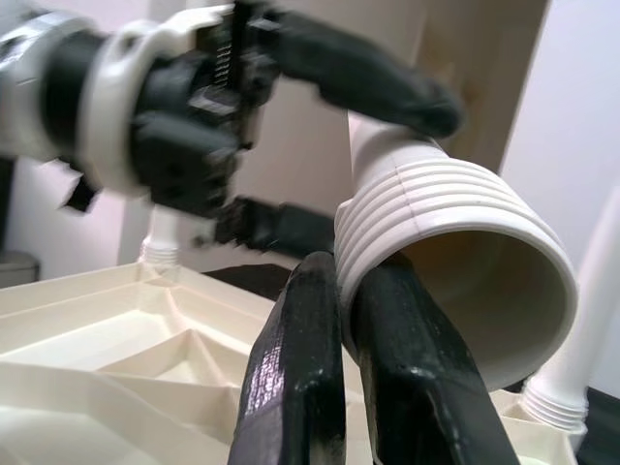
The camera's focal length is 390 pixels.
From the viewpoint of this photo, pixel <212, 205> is 5.3 inches away.
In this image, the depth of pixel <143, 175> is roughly 5.2 inches.
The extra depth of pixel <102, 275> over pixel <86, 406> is 6.1 inches.
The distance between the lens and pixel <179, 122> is 4.9 inches.
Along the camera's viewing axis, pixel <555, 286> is 3.0 inches out.
